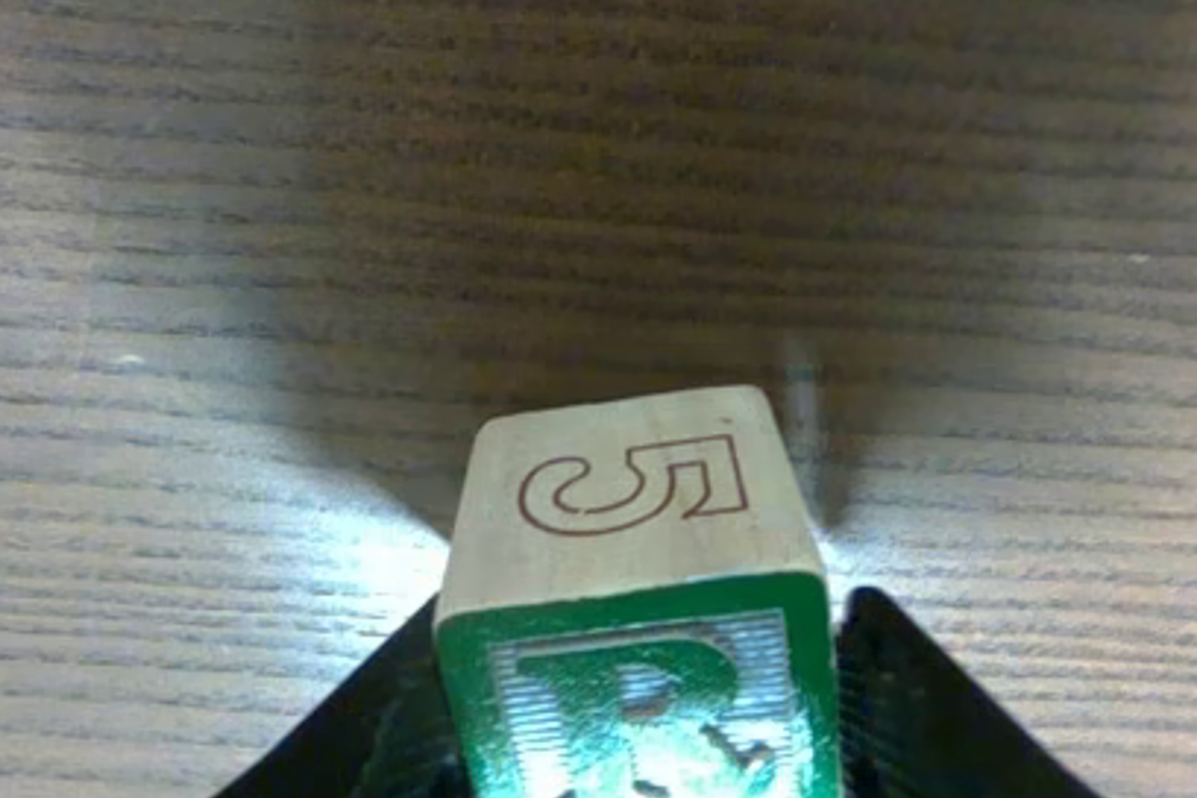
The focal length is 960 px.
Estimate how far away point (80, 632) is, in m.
0.107
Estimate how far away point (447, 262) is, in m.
0.092
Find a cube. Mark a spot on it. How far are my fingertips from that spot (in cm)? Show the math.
Where the fingertips would meet: pixel (639, 643), depth ≈ 9.5 cm
Cube: pixel (632, 614), depth ≈ 7.3 cm
Forward = object depth − fingertip depth = 7.3 − 9.5 = -2.2 cm
Right of the fingertips ≈ 0.0 cm
Down from the fingertips ≈ -1.0 cm
Total distance = √(forward² + right² + down²) = √((-2.2)² + 0.0² + (-1.0)²) = 2.4 cm
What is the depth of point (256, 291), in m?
0.092
